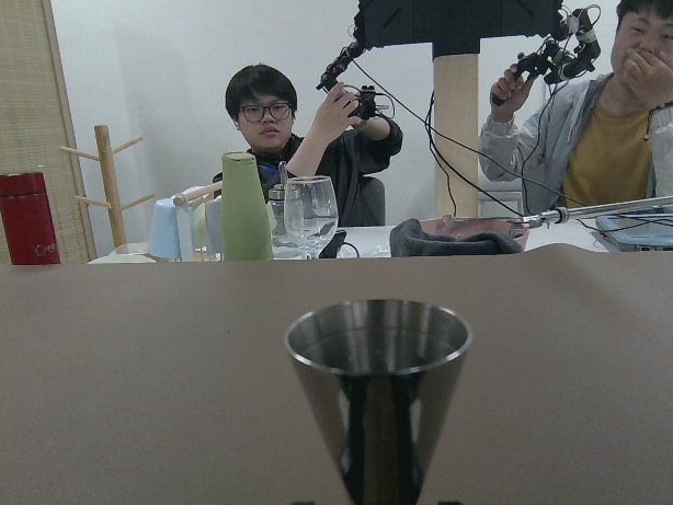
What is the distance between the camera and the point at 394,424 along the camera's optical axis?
119mm

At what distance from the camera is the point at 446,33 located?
1.10m

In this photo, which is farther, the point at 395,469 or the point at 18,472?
the point at 18,472

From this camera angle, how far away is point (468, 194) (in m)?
1.17

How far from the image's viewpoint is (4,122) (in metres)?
1.54

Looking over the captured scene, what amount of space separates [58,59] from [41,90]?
141 mm

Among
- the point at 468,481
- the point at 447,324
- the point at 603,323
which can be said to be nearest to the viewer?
the point at 447,324

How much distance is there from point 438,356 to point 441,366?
0.03 metres

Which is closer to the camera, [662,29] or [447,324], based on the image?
[447,324]

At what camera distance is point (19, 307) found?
532mm

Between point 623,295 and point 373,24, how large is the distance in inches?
34.43

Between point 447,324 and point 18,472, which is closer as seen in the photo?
point 447,324

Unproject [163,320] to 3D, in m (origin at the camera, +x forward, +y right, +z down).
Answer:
(0.470, -0.159, 0.063)

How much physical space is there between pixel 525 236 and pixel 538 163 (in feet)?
2.86

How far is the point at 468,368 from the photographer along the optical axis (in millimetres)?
348

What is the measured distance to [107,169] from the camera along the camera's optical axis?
98.5cm

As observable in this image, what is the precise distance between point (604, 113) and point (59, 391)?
4.775 feet

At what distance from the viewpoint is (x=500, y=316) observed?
0.43 metres

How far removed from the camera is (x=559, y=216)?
0.82m

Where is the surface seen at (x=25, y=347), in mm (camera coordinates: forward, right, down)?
(427, -260, 80)

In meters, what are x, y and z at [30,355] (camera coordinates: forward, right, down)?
(0.412, -0.248, 0.083)

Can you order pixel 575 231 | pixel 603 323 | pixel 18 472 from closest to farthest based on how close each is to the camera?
1. pixel 18 472
2. pixel 603 323
3. pixel 575 231

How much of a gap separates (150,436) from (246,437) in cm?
5.7
